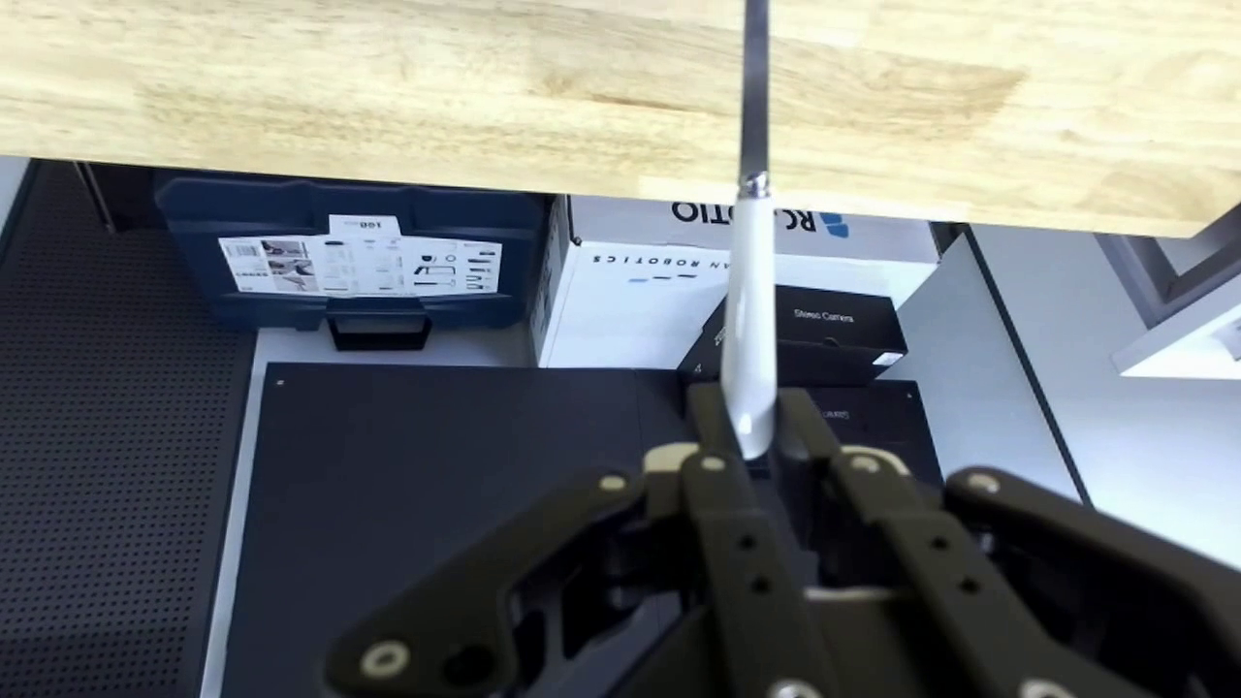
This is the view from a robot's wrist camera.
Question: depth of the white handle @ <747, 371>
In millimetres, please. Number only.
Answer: 160

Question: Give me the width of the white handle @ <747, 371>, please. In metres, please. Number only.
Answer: 0.011

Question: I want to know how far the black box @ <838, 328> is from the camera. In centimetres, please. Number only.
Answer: 78.7

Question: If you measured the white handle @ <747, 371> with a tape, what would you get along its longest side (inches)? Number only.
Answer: 2.3

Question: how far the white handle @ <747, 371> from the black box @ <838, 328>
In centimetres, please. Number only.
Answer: 66.2

